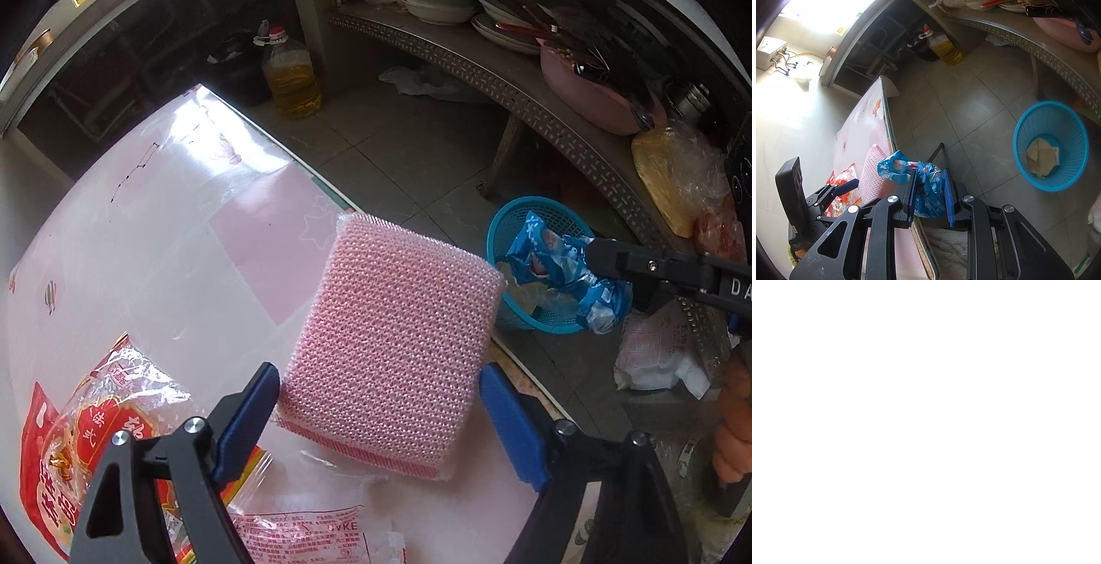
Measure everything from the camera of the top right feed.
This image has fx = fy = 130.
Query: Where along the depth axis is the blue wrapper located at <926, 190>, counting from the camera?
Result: Maybe 11 centimetres.
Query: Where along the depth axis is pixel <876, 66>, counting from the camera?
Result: Maybe 127 centimetres.
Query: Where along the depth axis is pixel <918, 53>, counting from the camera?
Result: Maybe 92 centimetres.
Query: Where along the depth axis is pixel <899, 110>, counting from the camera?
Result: Maybe 115 centimetres.
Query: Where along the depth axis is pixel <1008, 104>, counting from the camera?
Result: Maybe 56 centimetres.
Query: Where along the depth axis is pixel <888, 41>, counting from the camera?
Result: Maybe 99 centimetres.
